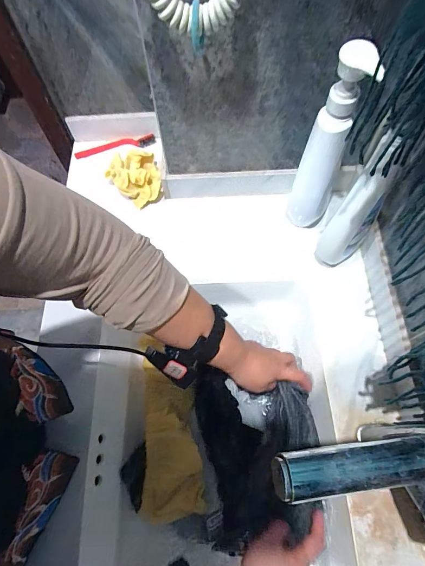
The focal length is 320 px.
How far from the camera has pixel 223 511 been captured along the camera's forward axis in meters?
0.424

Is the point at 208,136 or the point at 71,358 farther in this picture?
the point at 208,136

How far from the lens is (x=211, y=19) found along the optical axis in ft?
1.154

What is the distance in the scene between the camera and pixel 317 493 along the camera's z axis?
185 mm

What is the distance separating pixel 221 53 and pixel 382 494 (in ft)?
1.952

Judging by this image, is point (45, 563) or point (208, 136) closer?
point (45, 563)

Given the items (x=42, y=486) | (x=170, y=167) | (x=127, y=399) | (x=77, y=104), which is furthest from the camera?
(x=77, y=104)

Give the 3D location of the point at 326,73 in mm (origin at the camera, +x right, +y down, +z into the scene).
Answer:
(147, -265, 446)

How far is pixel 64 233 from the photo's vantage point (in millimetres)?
258

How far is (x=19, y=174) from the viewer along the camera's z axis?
237 mm

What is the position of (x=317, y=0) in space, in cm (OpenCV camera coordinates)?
(11.6, -30.8, 39.3)

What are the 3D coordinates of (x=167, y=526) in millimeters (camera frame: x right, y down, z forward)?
(-67, 362, 424)

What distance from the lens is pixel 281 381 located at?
18.46 inches

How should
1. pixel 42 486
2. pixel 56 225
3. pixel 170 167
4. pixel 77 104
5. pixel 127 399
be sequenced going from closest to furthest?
pixel 56 225
pixel 42 486
pixel 127 399
pixel 170 167
pixel 77 104

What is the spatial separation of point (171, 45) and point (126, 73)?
0.230 m

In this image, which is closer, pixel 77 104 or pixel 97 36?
pixel 97 36

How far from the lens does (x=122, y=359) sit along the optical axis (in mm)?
520

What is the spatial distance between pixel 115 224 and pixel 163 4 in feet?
0.729

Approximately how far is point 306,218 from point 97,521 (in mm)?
576

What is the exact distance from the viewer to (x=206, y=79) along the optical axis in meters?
0.455

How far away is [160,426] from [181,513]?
0.415 ft

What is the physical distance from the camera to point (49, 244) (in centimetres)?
25.0

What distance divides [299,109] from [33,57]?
44.2 cm
